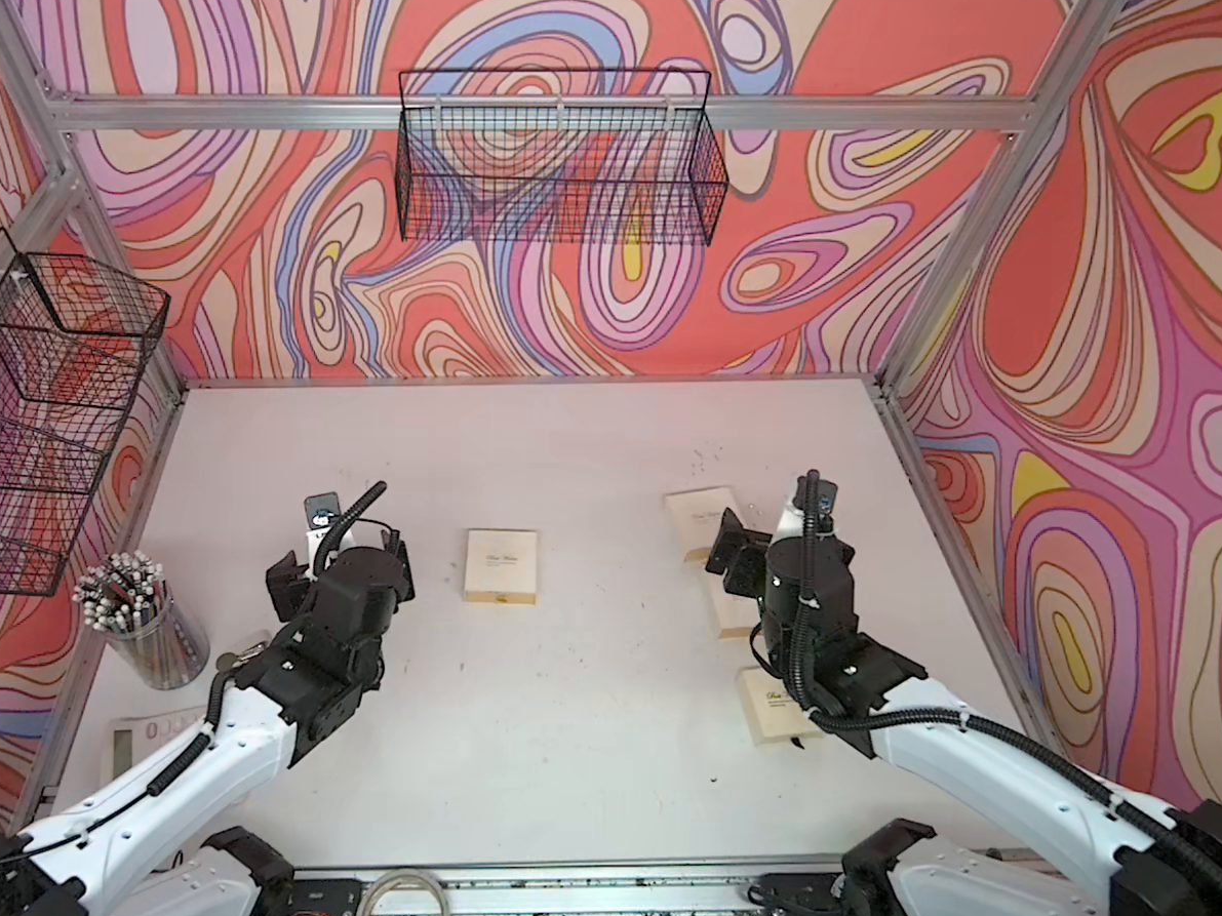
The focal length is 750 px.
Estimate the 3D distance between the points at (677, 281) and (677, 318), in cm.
6.9
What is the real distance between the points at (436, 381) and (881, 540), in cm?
71.4
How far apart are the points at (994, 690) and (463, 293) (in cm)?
87.4
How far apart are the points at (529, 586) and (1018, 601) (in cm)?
63.9
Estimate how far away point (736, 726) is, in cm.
87.3
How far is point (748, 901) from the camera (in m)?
0.75
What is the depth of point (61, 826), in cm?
44.2
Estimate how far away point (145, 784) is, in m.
0.48
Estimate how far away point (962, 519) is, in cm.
109.3
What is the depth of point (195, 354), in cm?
121.5
